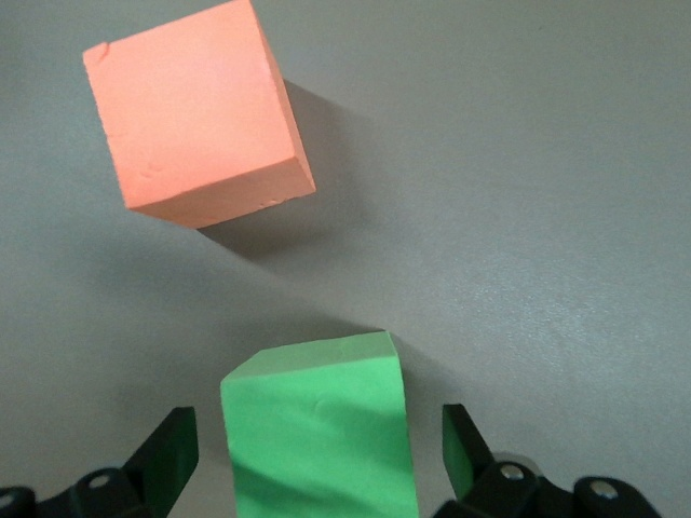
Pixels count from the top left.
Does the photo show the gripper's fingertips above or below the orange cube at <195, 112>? below
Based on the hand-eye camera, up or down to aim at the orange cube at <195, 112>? up
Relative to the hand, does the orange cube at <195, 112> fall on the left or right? left
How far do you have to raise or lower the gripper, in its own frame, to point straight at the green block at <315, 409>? 1.5 cm up
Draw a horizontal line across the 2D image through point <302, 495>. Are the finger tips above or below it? above
